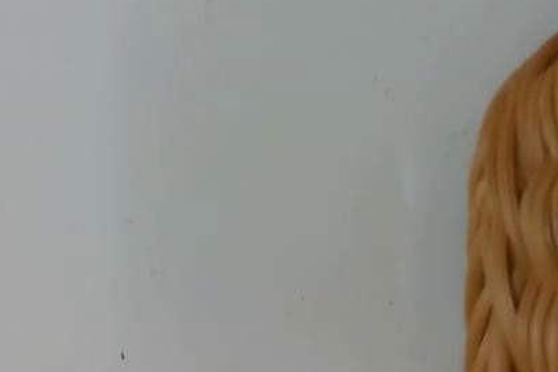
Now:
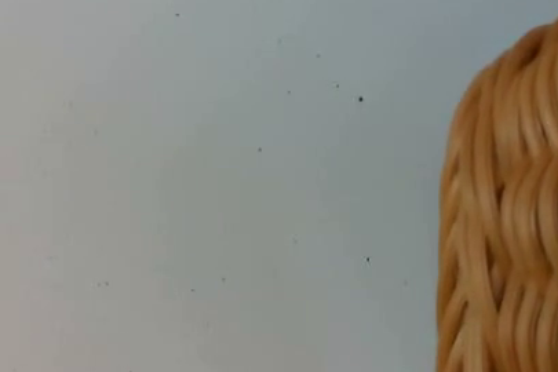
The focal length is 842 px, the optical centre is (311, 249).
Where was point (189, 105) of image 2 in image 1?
out of view
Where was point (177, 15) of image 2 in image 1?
out of view
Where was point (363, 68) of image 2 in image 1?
out of view
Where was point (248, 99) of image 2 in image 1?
out of view
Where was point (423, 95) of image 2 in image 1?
out of view
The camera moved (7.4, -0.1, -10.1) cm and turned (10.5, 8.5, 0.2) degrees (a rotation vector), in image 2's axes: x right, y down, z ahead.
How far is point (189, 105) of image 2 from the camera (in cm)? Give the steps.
Match in image 1: out of view, so can't triangulate
Estimated depth ~ 32.1 cm
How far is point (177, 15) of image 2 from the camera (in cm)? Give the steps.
Match in image 1: out of view, so can't triangulate
Estimated depth ~ 32.6 cm
